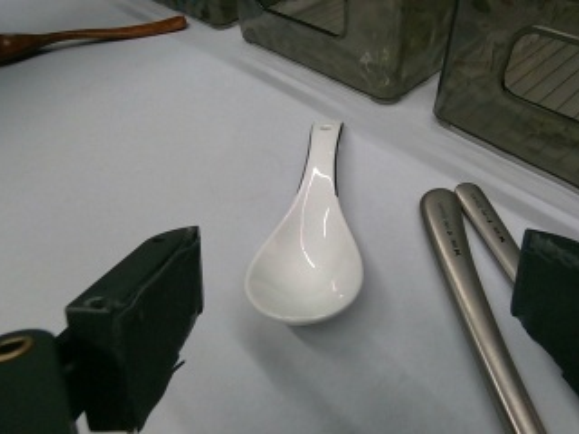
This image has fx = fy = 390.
Between the wooden spoon located at (35, 42) and the white ceramic spoon located at (308, 248), the one more in the foreground is the white ceramic spoon.
From the lens, the surface at (397, 261) is about 0.16 m away.
In this image, the depth of the surface at (415, 344) is roughly 0.14 m.
The depth of the surface at (138, 281) is 0.07 m.
The surface at (120, 360) is at a depth of 0.06 m.
The white ceramic spoon located at (308, 248) and the wooden spoon located at (35, 42) sit about 0.30 m from each other.
